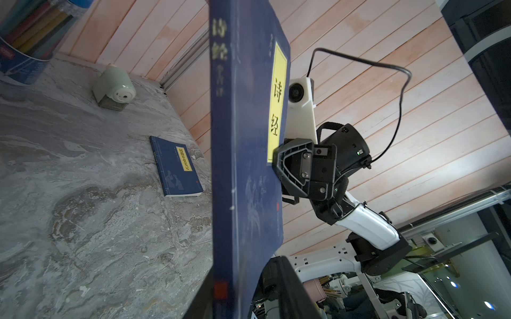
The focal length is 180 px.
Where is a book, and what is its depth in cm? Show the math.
Pixel: (176, 170)
Edges: (169, 141), (184, 196)
Span in the image = sqrt((184 - 169)^2 + (196 - 141)^2) = 57 px
True span ≈ 17.9 cm
Distance = focal length * true span / span in the image = 180 * 17.9 / 57 = 56.5 cm
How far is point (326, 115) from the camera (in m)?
0.695
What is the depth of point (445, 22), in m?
0.569
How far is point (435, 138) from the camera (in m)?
0.634
